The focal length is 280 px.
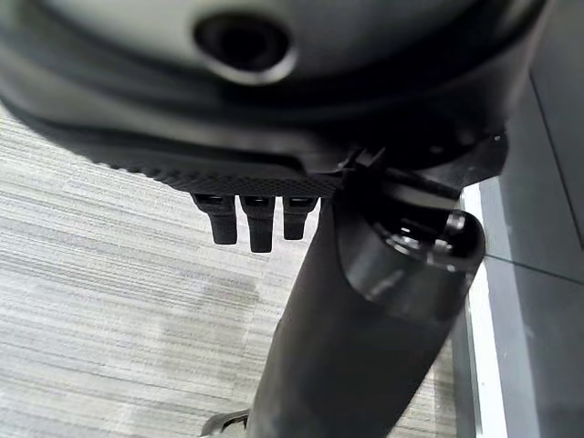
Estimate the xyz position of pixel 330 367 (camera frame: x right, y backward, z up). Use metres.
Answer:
(0.007, -0.080, -0.040)

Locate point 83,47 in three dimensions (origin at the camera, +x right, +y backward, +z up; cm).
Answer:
(-3.4, -4.2, 2.8)

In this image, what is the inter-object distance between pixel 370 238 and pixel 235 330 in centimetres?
49.7

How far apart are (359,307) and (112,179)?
0.637 m

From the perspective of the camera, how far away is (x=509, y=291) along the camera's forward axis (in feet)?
1.777

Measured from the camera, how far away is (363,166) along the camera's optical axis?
68mm

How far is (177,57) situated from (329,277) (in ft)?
0.185

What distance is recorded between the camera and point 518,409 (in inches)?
18.27

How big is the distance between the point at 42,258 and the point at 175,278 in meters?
0.215

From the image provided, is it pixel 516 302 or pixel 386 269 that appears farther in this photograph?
pixel 516 302

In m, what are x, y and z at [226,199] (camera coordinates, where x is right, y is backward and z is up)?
(-0.032, -0.112, 0.012)

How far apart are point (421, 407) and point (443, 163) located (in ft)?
2.238

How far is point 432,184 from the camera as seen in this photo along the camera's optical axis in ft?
0.224

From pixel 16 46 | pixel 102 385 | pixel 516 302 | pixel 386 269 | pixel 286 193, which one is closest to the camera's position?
pixel 16 46

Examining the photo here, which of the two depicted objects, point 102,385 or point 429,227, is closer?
point 429,227

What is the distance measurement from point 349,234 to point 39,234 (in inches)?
24.72

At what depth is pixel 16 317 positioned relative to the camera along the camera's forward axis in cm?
42.3

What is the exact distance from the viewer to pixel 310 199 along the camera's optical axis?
112mm

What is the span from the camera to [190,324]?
488 millimetres

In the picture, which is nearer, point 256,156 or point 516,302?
point 256,156

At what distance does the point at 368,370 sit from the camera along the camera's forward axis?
0.076 meters

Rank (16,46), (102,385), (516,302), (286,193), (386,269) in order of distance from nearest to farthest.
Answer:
(16,46), (386,269), (286,193), (102,385), (516,302)

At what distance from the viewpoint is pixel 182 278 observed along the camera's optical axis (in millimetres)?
510
